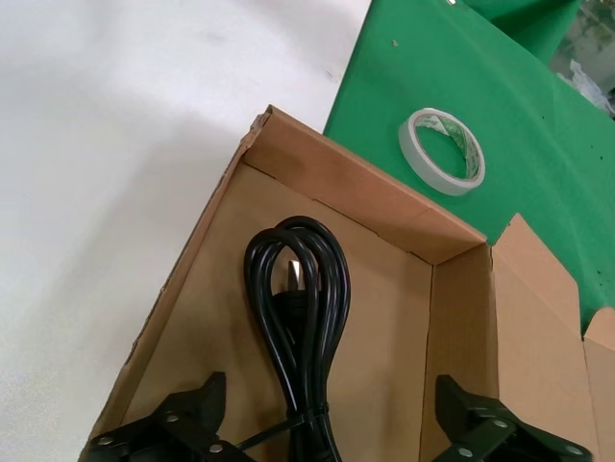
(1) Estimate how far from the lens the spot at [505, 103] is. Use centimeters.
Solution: 47.6
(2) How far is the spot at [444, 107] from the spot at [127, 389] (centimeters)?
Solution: 39.0
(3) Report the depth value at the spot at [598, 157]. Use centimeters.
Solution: 53.8
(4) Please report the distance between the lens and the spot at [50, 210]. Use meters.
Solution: 0.191
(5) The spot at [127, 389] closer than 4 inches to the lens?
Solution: No.
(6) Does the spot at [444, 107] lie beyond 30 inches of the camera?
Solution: No.
